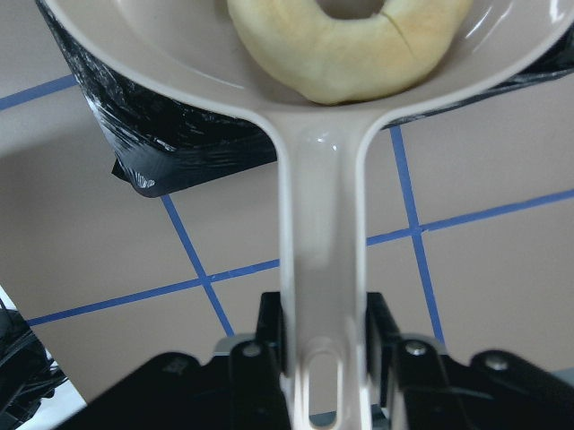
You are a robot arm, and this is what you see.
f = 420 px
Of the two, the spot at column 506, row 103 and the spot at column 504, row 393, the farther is the spot at column 506, row 103.
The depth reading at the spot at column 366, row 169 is 41.6 cm.
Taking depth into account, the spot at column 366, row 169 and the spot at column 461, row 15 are 24.5 cm apart.
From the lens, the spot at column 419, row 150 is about 40.4 cm away.
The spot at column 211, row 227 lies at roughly 44.7 cm from the camera.
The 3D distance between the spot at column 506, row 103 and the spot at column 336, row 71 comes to 28.2 cm.
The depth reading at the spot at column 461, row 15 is 17.3 cm.
